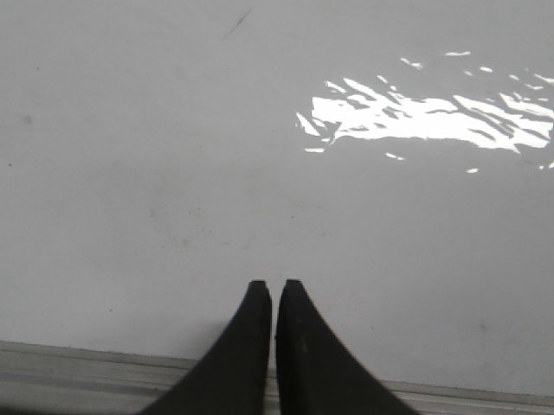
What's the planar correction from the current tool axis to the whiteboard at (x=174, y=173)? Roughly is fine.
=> 4 centimetres left, then 2 centimetres up
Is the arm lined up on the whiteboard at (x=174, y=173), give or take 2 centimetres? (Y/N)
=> N
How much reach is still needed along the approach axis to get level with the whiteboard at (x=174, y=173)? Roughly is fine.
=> ~5 centimetres
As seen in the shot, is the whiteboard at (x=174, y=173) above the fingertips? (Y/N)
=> Y
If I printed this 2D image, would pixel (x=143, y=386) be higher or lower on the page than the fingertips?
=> lower
